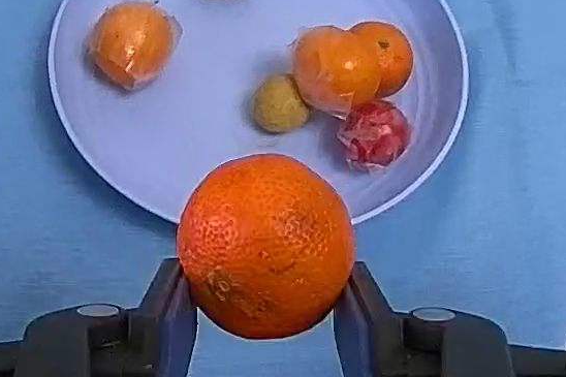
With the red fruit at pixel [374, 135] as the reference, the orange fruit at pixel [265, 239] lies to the left in the picture.
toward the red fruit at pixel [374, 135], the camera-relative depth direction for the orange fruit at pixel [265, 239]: farther
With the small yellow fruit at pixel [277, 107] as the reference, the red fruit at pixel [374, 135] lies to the right in the picture.
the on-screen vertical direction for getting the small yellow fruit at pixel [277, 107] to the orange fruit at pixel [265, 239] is down
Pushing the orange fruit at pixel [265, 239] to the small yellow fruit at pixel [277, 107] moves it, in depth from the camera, farther
